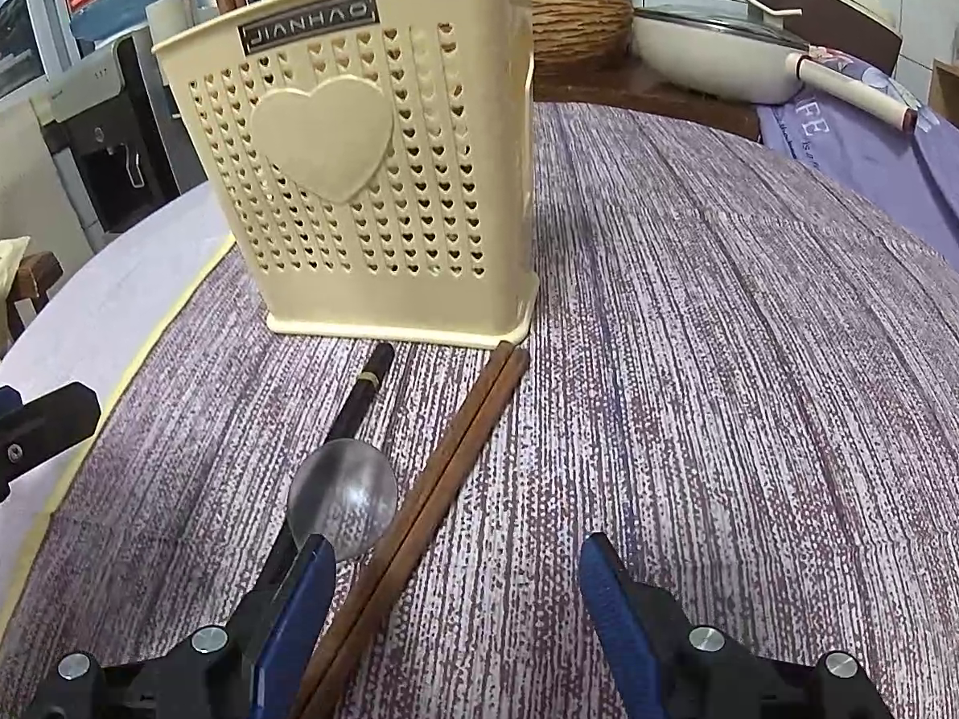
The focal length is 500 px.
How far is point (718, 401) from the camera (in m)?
0.175
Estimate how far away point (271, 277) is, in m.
0.215
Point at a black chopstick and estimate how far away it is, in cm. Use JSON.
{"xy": [364, 397], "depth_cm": 19.4}
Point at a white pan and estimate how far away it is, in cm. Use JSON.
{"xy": [714, 55], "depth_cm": 45.9}
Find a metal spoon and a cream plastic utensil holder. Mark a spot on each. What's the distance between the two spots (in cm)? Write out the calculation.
Metal spoon: at (343, 498), depth ~ 14.8 cm
Cream plastic utensil holder: at (360, 176), depth ~ 16.2 cm
Offset across the image ~ 11.1 cm
Depth offset = 16.2 - 14.8 = 1.4 cm
Distance = sqrt(offset across the image**2 + depth offset**2) = sqrt(11.1**2 + 1.4**2) = 11.2 cm
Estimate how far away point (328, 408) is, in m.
0.198
